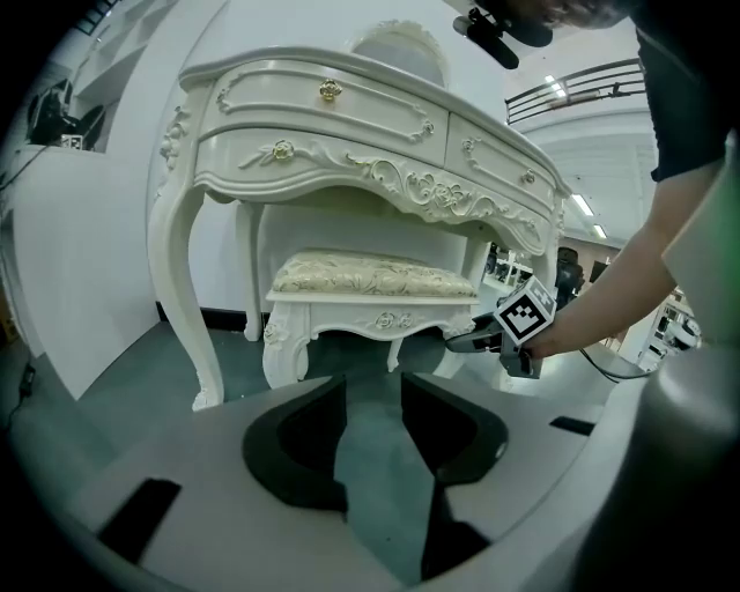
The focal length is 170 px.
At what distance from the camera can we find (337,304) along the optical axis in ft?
0.701

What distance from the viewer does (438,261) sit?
2.514 feet

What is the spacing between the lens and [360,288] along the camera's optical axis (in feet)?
0.714

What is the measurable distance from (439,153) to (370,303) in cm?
26.9

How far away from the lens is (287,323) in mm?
205

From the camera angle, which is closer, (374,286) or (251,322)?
(374,286)

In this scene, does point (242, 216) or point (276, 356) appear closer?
point (276, 356)

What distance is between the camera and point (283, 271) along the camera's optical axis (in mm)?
203

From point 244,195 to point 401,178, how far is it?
0.217 m

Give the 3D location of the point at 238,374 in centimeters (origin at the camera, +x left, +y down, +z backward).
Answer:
(44.2, 26.7, -46.8)

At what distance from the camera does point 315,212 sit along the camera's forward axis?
0.565m

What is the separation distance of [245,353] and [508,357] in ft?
2.545

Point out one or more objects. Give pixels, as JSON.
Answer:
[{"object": "ornate white counter", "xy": [346, 126]}]

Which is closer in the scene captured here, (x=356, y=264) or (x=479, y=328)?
(x=356, y=264)

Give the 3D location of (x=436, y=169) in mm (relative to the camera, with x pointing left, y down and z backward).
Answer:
(-105, -203, -239)

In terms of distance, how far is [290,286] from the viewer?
0.193 meters

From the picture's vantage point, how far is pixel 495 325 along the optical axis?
10.41 inches

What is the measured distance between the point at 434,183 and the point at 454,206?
0.053 metres
